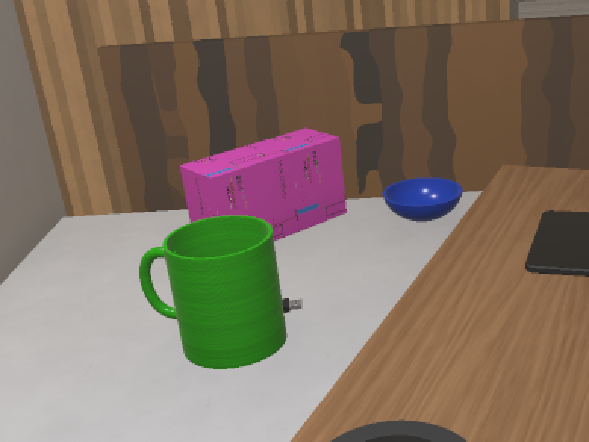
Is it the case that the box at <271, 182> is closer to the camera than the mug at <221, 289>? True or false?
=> False.
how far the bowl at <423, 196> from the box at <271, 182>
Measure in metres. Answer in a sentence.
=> The estimated distance from the box at <271, 182> to the bowl at <423, 196> is 0.194 m.
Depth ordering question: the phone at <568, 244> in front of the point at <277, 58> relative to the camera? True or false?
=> True.
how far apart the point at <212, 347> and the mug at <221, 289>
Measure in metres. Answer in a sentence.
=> The distance from the point at <212, 347> to the mug at <221, 289> is 0.056 m.
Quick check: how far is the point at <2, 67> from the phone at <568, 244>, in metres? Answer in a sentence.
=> From the point at <2, 67> to the phone at <568, 244> it is 0.646 m.
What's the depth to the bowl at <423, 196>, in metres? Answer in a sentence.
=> Seen from the camera, the bowl at <423, 196> lies at a depth of 1.019 m.
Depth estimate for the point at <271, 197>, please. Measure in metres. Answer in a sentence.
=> The scene depth at the point at <271, 197> is 0.952 m.
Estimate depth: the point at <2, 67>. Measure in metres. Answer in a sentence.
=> The point at <2, 67> is at a depth of 0.990 m.
